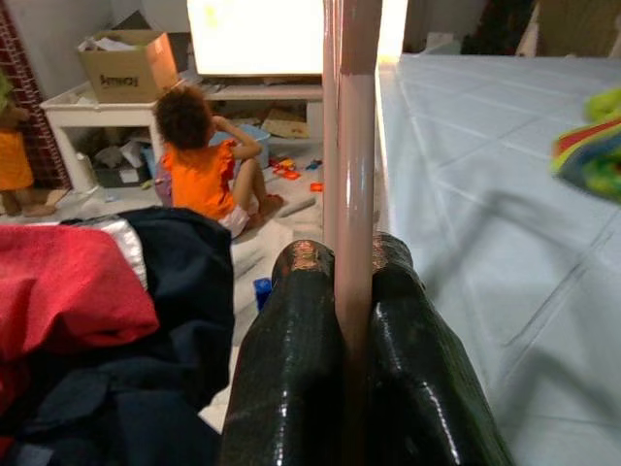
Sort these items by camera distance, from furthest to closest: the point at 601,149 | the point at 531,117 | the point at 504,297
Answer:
the point at 531,117, the point at 601,149, the point at 504,297

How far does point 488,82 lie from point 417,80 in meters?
0.104

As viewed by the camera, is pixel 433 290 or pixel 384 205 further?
pixel 384 205

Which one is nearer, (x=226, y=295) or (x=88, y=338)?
(x=88, y=338)

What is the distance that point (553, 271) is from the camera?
19.6 cm

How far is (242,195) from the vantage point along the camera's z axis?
1349mm

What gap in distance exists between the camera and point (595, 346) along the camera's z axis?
15.7cm

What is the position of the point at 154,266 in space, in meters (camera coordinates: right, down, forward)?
(-0.154, 0.033, 0.382)

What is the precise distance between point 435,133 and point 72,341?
34.4 cm

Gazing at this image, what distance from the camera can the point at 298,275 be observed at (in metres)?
0.075

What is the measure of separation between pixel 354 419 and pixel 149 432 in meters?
0.263

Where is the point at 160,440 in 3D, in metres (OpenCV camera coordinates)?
(-0.108, 0.146, 0.276)

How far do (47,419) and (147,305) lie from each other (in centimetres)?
10.8

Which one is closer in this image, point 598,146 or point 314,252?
point 314,252

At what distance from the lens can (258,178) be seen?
142.2 cm

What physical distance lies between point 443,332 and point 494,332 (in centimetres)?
11.4

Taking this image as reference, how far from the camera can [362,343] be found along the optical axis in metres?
0.066

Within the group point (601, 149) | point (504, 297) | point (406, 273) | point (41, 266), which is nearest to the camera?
point (406, 273)

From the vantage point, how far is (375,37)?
0.067m

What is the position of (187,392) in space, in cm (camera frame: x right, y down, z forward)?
(-10.2, 12.9, 31.6)

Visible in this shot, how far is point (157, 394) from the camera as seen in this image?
0.944ft

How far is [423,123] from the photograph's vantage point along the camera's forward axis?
0.390 m

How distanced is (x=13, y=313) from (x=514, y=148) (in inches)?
15.93
